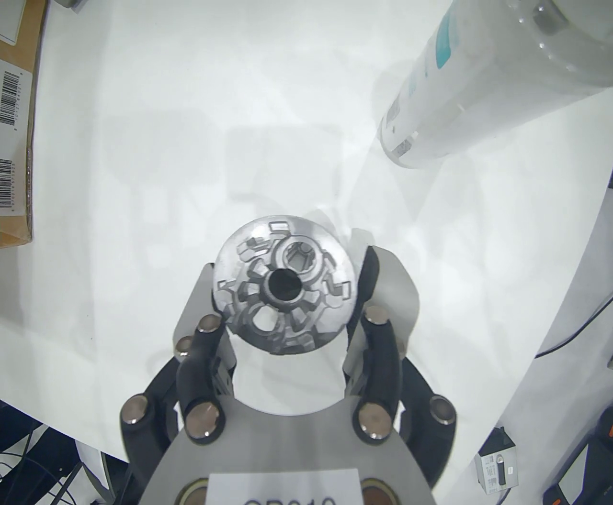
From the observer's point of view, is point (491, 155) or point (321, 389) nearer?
point (491, 155)

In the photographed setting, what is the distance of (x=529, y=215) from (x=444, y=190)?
0.166ft

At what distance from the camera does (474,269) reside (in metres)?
0.130

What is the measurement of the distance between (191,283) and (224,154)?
86 mm

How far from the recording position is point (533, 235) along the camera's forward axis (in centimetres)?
12.2

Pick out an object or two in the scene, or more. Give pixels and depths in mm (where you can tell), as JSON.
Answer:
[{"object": "box", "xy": [14, 168]}, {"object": "table", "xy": [191, 142], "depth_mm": 132}]

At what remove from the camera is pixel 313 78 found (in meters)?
0.118

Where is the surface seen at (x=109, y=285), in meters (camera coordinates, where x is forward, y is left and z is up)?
(0.161, 0.139, -0.025)

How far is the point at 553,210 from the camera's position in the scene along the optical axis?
118 mm

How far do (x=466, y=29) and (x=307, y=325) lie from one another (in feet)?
0.319

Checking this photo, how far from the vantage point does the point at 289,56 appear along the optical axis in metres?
0.117

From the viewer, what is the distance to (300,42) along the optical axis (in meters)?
0.115

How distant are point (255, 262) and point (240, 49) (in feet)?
0.392

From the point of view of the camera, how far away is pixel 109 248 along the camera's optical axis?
0.154m

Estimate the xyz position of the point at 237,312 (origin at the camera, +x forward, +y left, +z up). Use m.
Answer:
(0.091, 0.026, -0.025)

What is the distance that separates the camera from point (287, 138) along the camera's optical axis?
0.414ft

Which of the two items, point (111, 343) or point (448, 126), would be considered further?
point (111, 343)

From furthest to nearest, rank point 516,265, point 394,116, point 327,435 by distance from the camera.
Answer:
point 516,265, point 394,116, point 327,435
